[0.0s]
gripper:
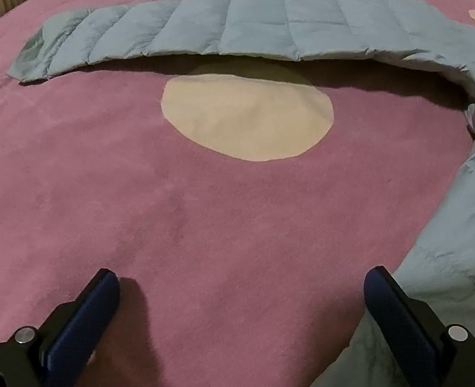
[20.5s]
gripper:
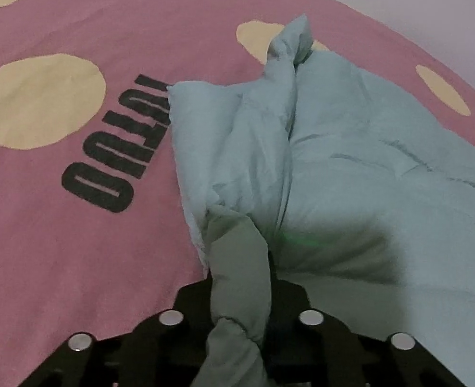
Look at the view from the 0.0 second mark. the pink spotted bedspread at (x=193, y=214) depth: 0.128 m.
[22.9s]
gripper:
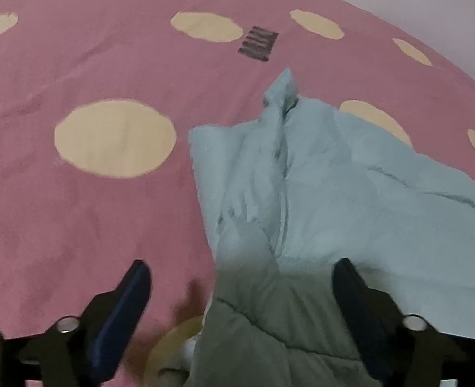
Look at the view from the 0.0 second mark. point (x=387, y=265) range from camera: 0.110 m.
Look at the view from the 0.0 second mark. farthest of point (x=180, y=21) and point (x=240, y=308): Point (x=180, y=21).
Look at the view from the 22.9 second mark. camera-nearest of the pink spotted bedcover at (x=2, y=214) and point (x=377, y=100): The pink spotted bedcover at (x=2, y=214).
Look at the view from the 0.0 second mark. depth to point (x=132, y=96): 0.177 m.
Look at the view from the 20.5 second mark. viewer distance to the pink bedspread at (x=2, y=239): 0.108 m.
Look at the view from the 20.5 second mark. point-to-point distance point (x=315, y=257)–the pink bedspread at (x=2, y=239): 0.154 m.
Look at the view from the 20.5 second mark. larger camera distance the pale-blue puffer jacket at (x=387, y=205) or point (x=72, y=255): The pale-blue puffer jacket at (x=387, y=205).
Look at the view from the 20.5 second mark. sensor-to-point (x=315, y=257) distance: 0.140 m.
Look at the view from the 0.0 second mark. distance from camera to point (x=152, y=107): 0.171 m.
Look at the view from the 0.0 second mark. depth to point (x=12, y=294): 0.103 m.
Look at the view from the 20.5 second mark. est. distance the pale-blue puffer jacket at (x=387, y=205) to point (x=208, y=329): 0.130 m.
